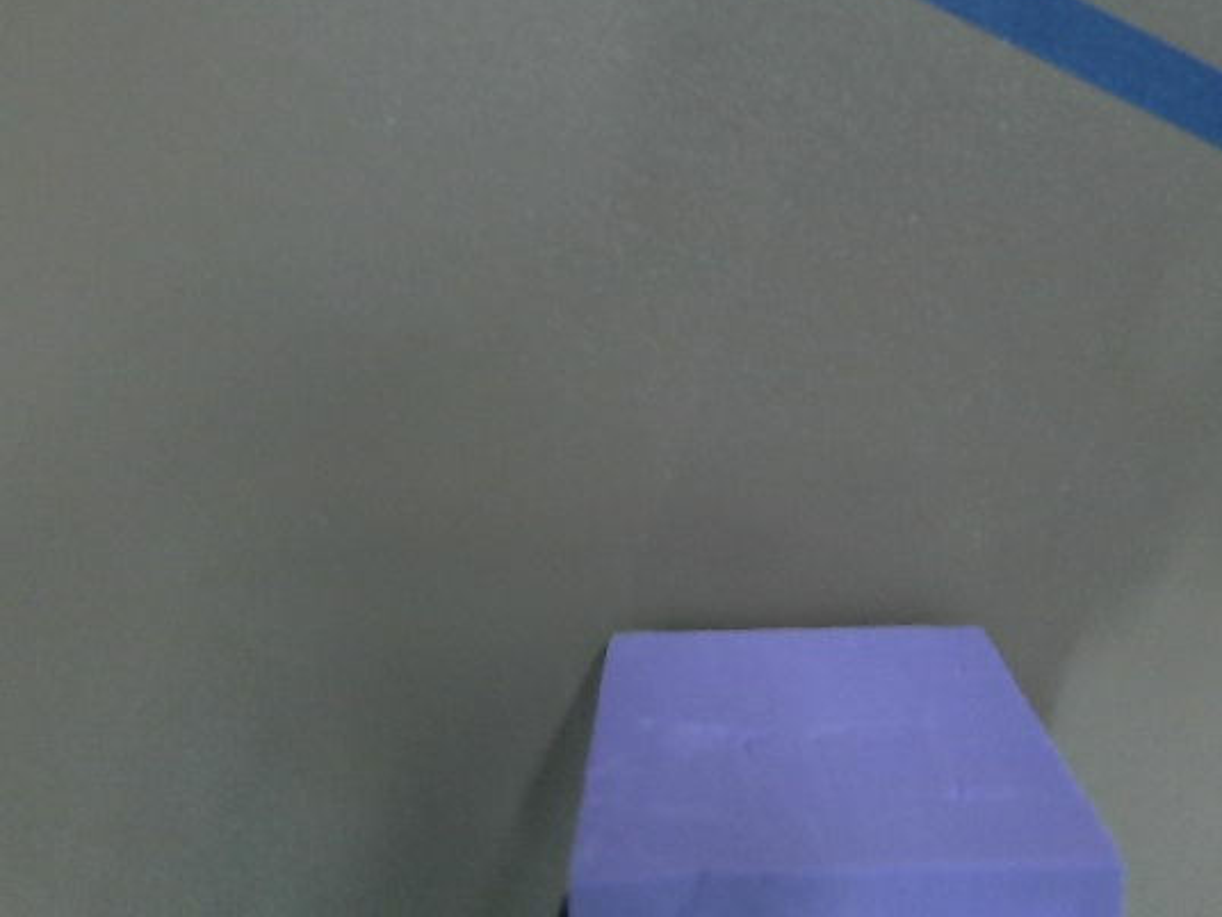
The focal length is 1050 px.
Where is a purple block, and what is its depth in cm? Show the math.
Position in the image: (828, 769)
Opposite edges: (589, 772), (1068, 772)
Apparent size = 1068 - 589 = 479 px
Actual size: about 5.7 cm
Depth = focal length * actual size / apparent size = 1050 * 5.7 / 479 = 12.5 cm
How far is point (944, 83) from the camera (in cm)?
16.2
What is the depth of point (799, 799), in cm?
12.1
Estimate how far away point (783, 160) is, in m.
0.16
